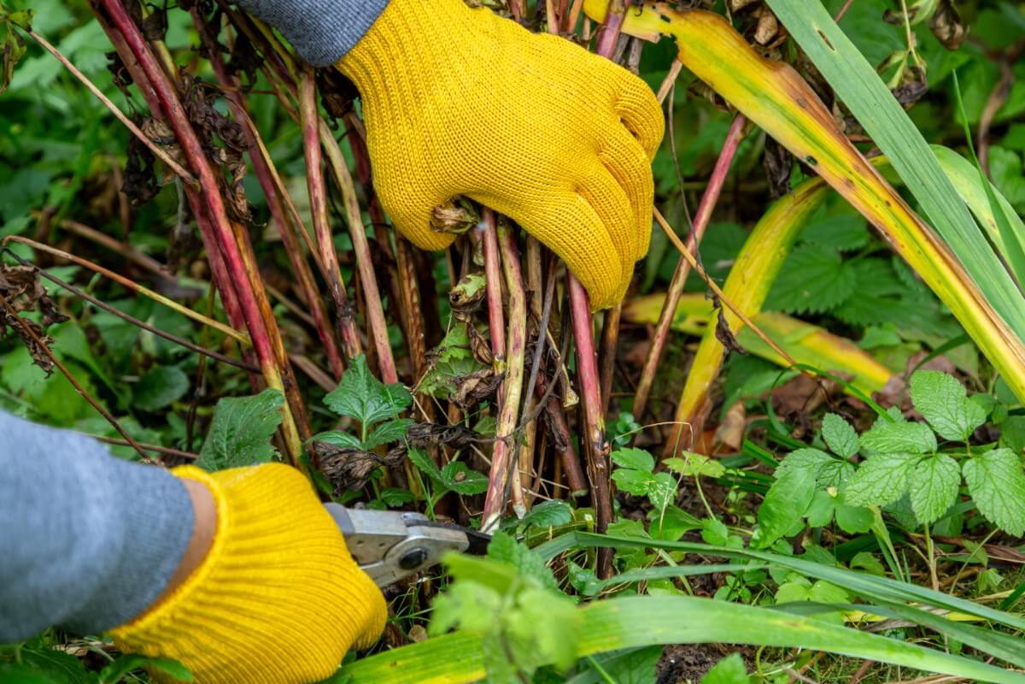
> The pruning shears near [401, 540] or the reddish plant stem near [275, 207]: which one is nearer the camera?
That would be the pruning shears.
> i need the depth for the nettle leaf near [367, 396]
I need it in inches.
26 inches or so.
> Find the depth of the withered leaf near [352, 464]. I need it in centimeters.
Maybe 64 centimeters.
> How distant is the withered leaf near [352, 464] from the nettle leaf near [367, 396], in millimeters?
It's about 35 millimeters.
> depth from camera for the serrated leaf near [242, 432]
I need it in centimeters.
Around 64 centimeters.
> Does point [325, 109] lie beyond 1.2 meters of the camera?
no
